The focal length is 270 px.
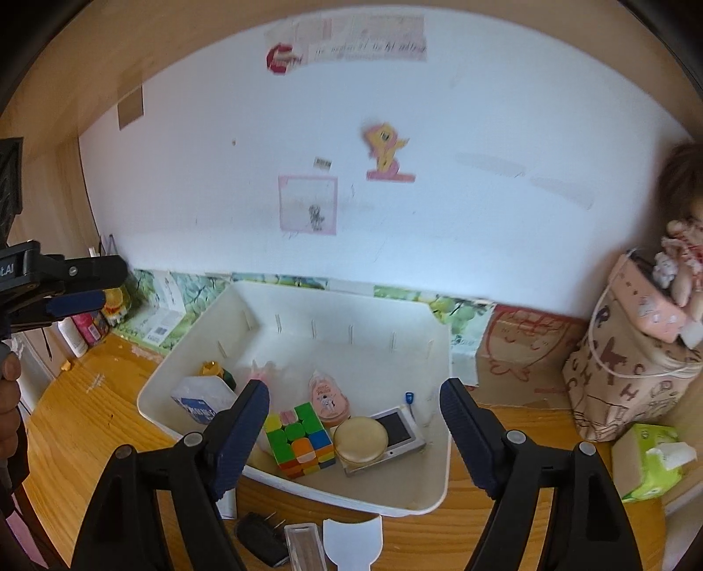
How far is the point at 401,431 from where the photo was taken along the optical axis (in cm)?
26.4

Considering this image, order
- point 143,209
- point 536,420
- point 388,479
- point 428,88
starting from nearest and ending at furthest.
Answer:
1. point 428,88
2. point 388,479
3. point 536,420
4. point 143,209

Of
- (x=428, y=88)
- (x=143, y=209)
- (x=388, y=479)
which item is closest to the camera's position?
(x=428, y=88)

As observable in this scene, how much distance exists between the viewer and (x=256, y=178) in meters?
0.281

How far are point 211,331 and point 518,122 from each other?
448 millimetres

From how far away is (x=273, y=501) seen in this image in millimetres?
222

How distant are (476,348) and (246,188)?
0.381 m

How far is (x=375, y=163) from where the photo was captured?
0.249 metres

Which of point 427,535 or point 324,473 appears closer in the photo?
point 427,535

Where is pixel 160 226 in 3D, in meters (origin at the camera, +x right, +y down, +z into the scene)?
(-0.327, -0.141, 0.352)

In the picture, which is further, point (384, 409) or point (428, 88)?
point (384, 409)

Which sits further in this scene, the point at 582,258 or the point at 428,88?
the point at 582,258

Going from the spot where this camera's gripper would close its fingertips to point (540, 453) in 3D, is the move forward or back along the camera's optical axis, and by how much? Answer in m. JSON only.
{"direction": "back", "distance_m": 0.070}

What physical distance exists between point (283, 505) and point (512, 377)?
1.116 ft

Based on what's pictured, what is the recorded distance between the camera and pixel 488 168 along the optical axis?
0.222m

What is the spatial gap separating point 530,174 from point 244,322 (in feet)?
1.447

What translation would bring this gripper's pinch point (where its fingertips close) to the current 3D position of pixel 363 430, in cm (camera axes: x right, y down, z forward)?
(0.6, 8.2, 12.0)

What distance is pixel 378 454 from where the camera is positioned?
0.230 meters

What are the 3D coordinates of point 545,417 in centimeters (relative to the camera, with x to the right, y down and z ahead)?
(25.9, 14.6, 28.3)

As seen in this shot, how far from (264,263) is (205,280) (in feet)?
0.412

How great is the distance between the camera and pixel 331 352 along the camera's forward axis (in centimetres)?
38.8

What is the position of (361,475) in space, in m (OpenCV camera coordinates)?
(0.006, 0.171, 0.245)

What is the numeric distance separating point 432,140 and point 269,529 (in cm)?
40.1

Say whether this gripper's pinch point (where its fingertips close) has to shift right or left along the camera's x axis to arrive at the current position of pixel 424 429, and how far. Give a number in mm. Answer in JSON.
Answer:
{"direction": "right", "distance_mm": 77}

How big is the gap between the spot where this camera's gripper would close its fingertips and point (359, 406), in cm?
20.5

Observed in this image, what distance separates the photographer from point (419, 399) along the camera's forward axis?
1.051 feet

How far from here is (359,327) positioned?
0.380m
